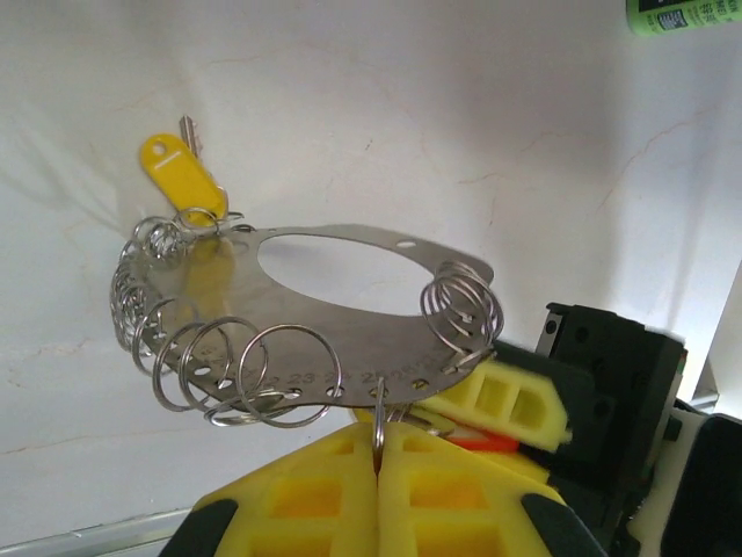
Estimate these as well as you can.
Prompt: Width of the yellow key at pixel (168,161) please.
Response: 2.2 centimetres

